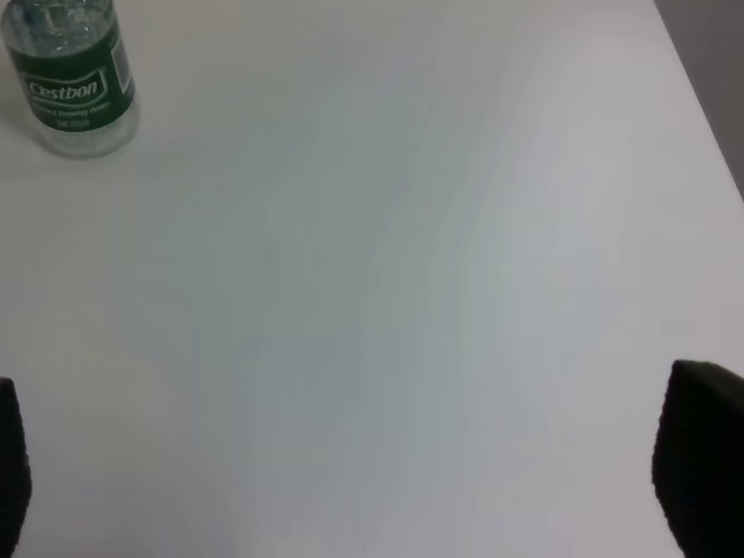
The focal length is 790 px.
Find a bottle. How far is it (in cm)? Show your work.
Pixel: (66, 55)
Opposite edges: (8, 53), (117, 17)
Apparent span = sqrt((117 - 8)^2 + (53 - 17)^2) = 115 px
Real span ≈ 5.4 cm
Depth = focal length * real span / apparent span = 790 * 5.4 / 115 = 37.1 cm
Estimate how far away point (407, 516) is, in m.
0.338
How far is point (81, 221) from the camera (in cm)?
41.1
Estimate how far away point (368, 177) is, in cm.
45.3
